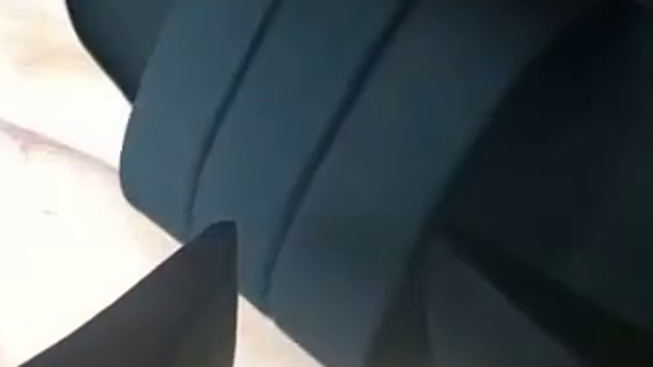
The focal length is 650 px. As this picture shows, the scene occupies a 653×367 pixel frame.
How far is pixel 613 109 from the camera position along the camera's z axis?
0.131 meters

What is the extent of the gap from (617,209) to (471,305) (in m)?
0.059

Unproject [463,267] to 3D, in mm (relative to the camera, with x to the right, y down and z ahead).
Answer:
(18, 11, 90)

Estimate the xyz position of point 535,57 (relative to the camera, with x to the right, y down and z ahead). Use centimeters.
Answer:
(3.6, -2.2, 11.5)

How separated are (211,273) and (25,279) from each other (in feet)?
0.810

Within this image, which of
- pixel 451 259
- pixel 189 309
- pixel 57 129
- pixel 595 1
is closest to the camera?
pixel 189 309

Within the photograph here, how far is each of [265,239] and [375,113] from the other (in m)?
0.035

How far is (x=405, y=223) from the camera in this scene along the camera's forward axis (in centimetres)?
12.2

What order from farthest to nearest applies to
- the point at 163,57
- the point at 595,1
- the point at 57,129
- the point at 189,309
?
the point at 57,129 > the point at 163,57 > the point at 595,1 > the point at 189,309

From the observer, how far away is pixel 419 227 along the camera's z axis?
0.121 metres

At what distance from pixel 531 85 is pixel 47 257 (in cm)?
23.6

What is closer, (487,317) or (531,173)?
(487,317)

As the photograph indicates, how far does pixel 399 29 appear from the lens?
0.404 ft

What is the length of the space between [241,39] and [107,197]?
0.472 ft

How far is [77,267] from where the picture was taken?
270mm

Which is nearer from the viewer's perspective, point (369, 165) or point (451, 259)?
point (451, 259)

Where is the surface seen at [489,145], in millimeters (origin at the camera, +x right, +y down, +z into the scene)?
(29, -7, 119)

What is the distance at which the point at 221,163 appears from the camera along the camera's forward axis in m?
0.139

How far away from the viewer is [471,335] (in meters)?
0.090

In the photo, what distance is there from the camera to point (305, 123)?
130 millimetres

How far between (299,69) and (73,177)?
176mm

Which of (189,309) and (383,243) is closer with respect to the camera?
(189,309)

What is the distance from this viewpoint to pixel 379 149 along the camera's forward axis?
0.124 meters
